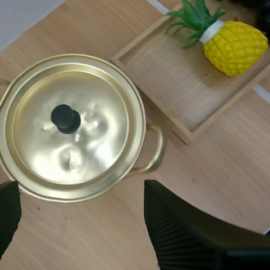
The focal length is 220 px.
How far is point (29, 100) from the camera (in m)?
0.259
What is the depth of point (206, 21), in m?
0.275
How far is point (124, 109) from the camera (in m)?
0.244
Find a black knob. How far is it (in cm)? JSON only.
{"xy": [66, 118], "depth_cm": 21.6}
